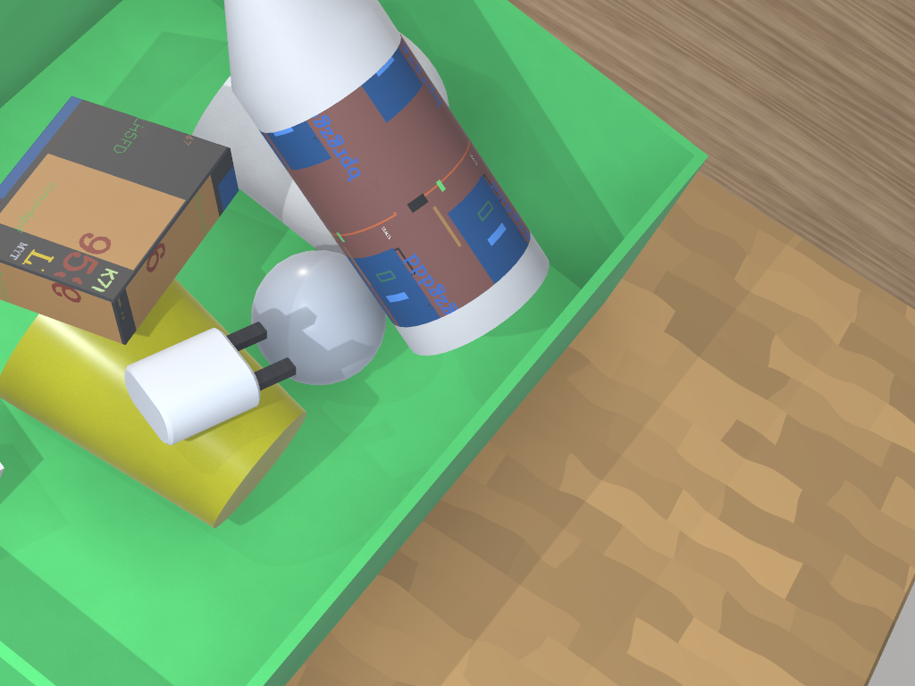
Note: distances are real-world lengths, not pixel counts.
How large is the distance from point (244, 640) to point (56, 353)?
14.0 centimetres

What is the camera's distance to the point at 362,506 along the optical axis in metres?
1.139

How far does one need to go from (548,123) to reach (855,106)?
148.6 cm

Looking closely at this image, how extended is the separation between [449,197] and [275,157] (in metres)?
0.109

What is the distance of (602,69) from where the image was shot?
2536 mm

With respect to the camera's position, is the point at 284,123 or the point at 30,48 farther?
the point at 30,48

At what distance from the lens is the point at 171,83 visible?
121.9 centimetres

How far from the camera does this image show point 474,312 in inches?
42.90

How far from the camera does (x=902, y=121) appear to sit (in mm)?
2627

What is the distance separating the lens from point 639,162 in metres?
1.161

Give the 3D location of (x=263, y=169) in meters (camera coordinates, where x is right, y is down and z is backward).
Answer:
(-0.083, -0.074, -1.158)

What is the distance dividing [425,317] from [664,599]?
174 millimetres

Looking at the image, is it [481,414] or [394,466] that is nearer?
[481,414]

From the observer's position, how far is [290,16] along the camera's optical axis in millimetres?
1050

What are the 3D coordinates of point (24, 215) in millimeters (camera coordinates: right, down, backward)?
(-165, -48, -1037)

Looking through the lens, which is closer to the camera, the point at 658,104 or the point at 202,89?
the point at 202,89

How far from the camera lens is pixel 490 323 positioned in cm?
109.2
